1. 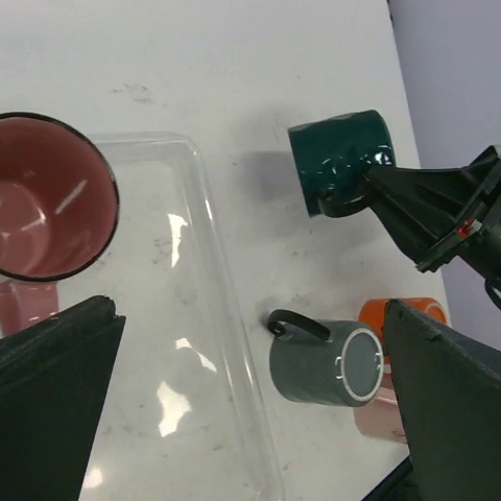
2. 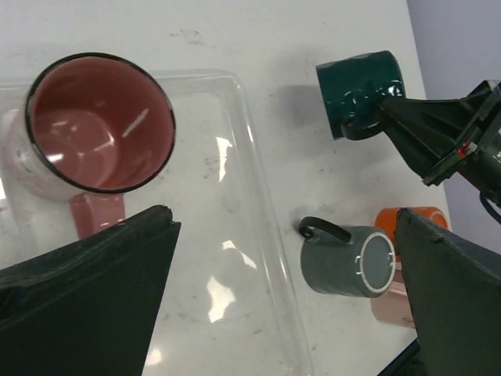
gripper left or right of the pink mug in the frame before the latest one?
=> right
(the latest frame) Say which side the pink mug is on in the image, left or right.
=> left
